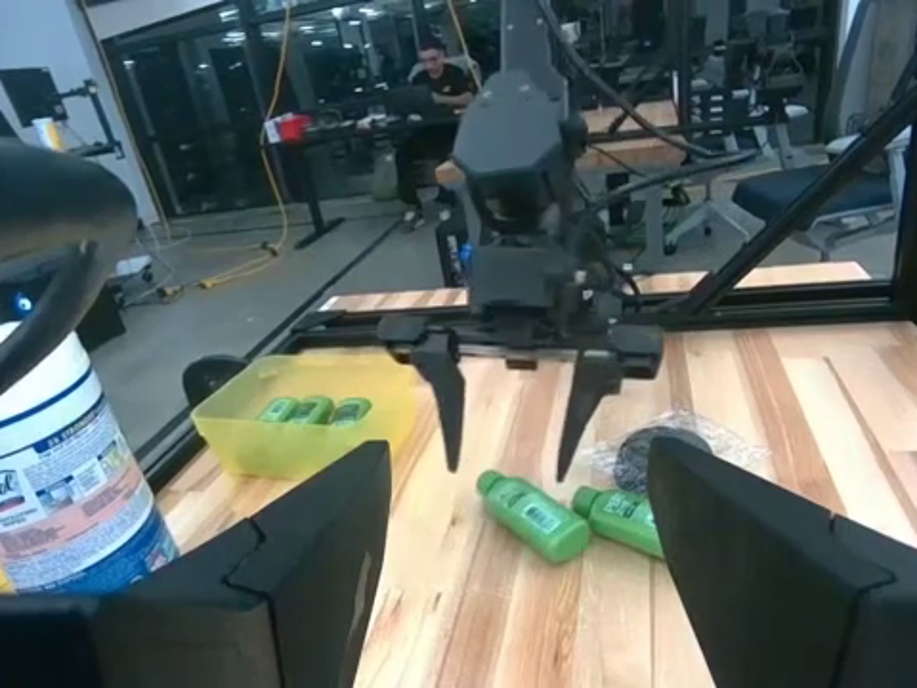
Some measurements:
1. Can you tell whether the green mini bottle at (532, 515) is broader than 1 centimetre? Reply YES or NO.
YES
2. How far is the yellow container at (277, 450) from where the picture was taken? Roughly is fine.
about 56 centimetres
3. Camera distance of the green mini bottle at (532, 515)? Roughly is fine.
about 44 centimetres
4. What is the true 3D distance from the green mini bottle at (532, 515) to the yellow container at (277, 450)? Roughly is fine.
about 25 centimetres
